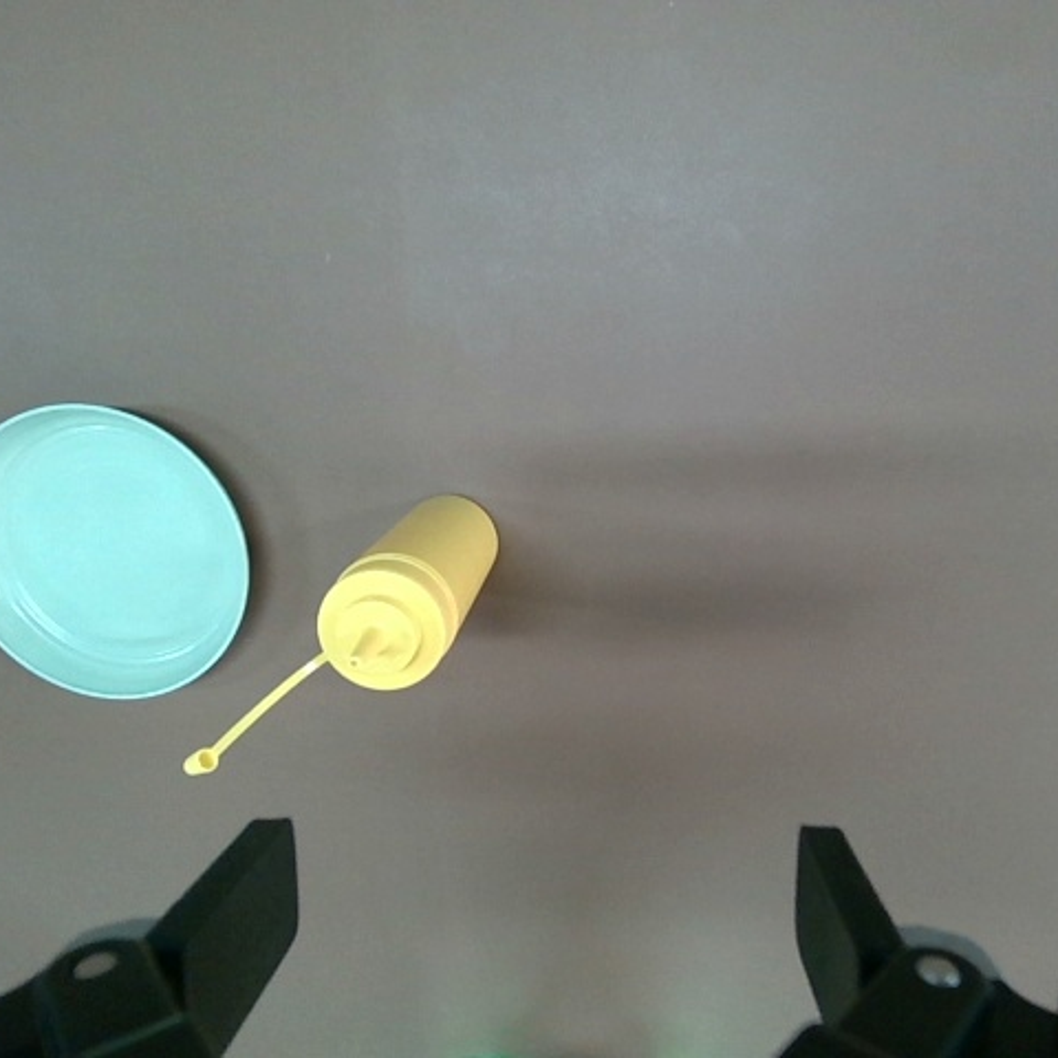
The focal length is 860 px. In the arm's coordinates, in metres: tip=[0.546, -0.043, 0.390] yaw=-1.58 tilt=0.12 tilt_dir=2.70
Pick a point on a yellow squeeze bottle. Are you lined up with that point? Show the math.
Yellow squeeze bottle: at (393, 616)
Where the gripper would land: (620, 487)
Gap right in the image ≈ -0.098 m
Gap up in the image ≈ -0.030 m
Image right, in the arm's axes = (cos(yaw), sin(yaw)) = (cos(-1.58), sin(-1.58)) = (-0.009, -1.000)
Image up, in the arm's axes = (-sin(yaw), cos(yaw)) = (1.000, -0.009)
Move = gap right × image right + gap up × image up = -0.098 × (-0.009, -1.000) + (-0.030) × (1.000, -0.009) = (-0.029, 0.098) m
Target = tip + move = (0.546, -0.043) + (-0.029, 0.098) = (0.517, 0.055) m
Distance to move = √((-0.029)² + 0.098²) = 0.102 m
Lined up (within 0.02 m)? 0.102 ≥ 0.02, so no
